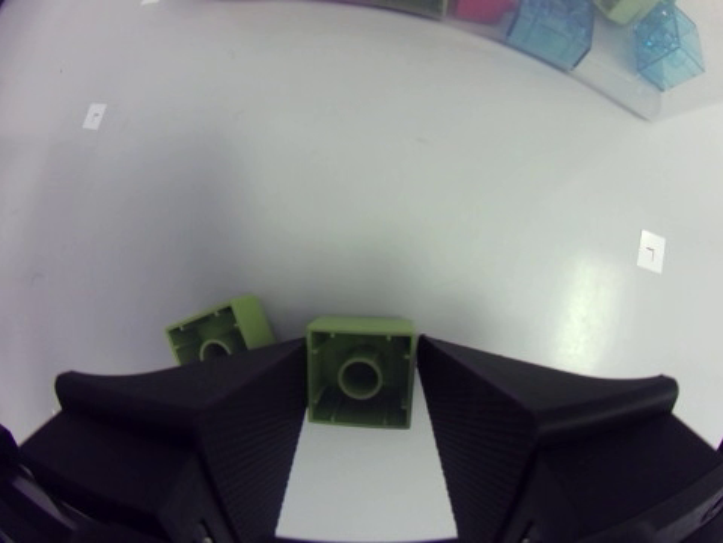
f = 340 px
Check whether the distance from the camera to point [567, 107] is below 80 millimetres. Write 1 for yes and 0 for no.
0
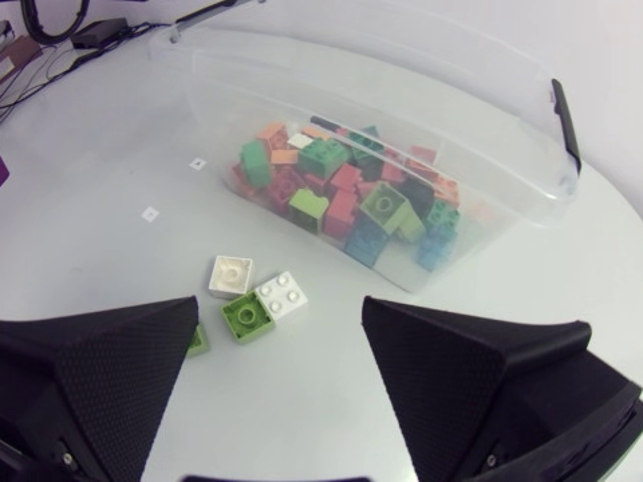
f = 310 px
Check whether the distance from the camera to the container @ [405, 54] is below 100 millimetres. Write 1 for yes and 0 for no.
0
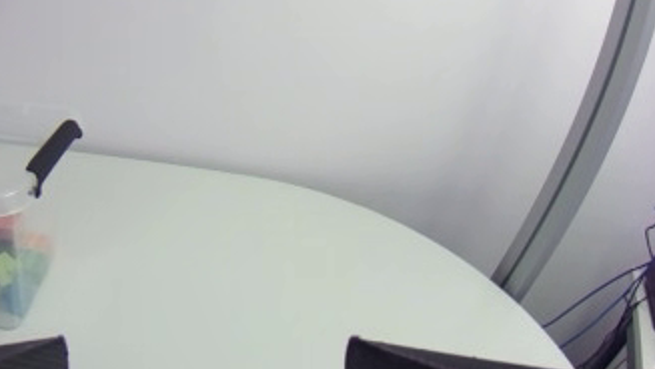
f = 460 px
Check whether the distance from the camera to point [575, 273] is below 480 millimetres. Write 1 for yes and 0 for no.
0
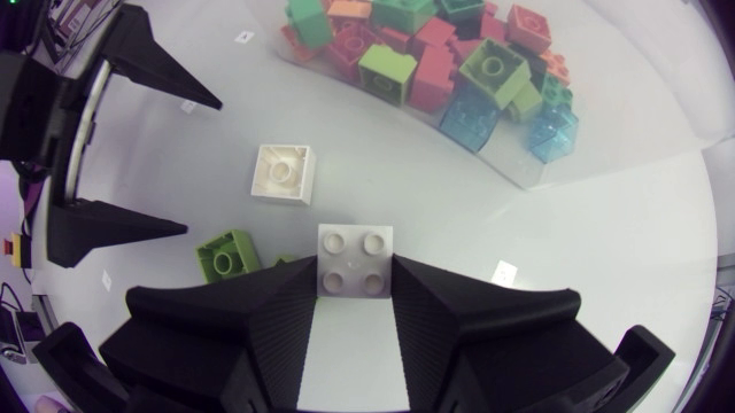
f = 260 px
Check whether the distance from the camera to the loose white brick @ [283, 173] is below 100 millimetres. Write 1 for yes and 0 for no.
0
